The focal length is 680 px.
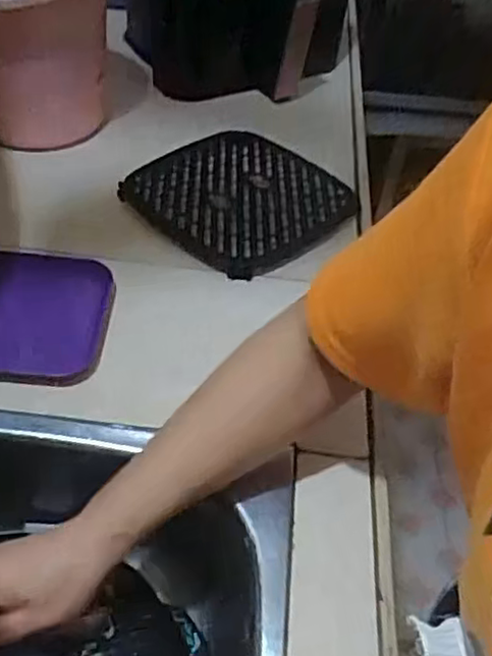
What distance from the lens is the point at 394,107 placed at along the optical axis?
1389 mm

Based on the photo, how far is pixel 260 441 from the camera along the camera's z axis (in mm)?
446

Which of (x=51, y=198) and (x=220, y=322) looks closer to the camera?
(x=220, y=322)

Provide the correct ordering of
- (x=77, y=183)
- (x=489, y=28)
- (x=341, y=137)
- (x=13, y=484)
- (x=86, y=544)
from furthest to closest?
(x=489, y=28) > (x=341, y=137) > (x=77, y=183) > (x=13, y=484) > (x=86, y=544)

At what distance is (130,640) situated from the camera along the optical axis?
1.566 ft

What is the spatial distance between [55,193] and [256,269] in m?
0.333

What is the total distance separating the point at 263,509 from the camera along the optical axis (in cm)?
48.1

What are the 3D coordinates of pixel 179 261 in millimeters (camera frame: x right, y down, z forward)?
(-65, -64, 663)

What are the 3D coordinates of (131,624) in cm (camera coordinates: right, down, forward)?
(-8.4, 21.8, 48.4)

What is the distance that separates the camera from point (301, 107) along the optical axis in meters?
0.978

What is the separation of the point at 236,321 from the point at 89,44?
13.20 inches

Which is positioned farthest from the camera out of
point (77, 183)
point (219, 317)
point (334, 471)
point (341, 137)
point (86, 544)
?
point (341, 137)

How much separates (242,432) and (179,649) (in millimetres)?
182

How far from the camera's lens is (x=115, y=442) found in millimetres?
512

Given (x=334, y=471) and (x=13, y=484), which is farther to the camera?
(x=13, y=484)

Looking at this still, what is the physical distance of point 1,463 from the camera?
1.806ft

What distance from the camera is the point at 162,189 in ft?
2.329

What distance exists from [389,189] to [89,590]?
1009 mm

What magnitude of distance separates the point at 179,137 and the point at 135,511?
58.5cm

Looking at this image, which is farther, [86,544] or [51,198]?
[51,198]

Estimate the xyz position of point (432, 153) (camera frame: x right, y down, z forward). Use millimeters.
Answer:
(337, -315, 1301)

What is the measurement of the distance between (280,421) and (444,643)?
0.163 m

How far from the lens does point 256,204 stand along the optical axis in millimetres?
711
